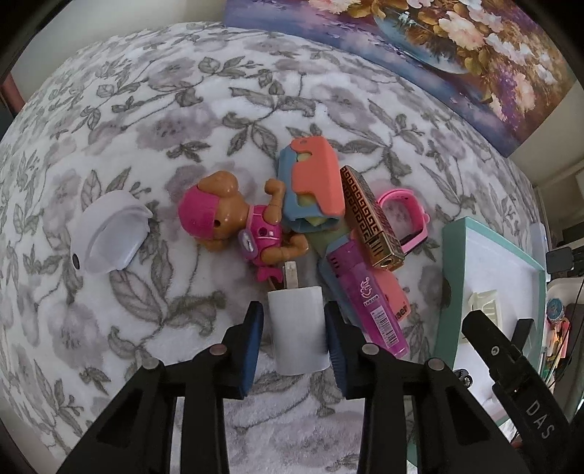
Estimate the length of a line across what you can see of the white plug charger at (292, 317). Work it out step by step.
Actual size ≈ 2.6 cm
Edges: (270, 320), (324, 314)
Apparent size = √((324 - 270)² + (320 - 314)²) = 54 px
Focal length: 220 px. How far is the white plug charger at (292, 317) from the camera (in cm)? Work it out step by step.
Depth = focal length × actual size / apparent size = 220 × 2.6 / 54 = 10.6 cm
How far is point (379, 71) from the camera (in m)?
0.23
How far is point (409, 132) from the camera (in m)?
0.20
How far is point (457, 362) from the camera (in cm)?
15.0
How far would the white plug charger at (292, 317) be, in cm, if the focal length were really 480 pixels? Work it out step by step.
Depth = focal length × actual size / apparent size = 480 × 2.6 / 54 = 23.1 cm
